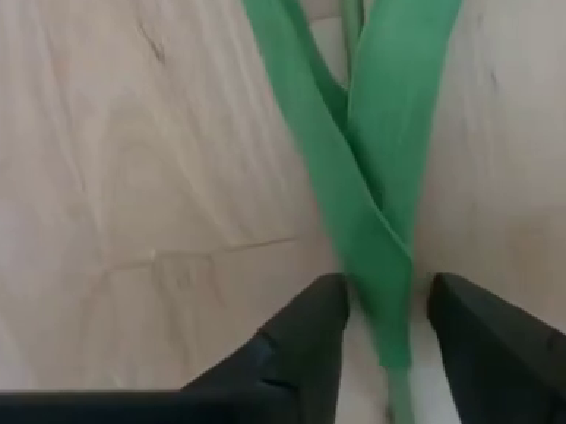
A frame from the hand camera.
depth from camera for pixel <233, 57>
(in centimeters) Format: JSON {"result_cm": 10.9}
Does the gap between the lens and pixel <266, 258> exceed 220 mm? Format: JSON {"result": false}
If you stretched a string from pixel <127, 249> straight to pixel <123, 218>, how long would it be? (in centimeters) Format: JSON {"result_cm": 0.7}
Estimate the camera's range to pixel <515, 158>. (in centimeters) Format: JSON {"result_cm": 10.2}
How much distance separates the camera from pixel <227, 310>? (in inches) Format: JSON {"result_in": 4.6}
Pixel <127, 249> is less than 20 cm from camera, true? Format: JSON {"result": true}
